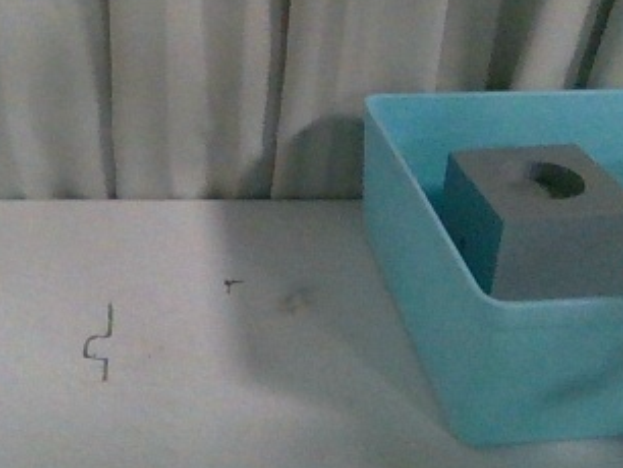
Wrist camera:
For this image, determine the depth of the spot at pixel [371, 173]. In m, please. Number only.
0.56
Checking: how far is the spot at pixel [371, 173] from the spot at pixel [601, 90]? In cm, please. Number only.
18
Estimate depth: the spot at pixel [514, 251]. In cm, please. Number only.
49
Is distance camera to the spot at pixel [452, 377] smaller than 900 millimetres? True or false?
True.
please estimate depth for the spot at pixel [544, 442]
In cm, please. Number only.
45
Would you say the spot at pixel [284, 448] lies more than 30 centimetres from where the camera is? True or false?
True.
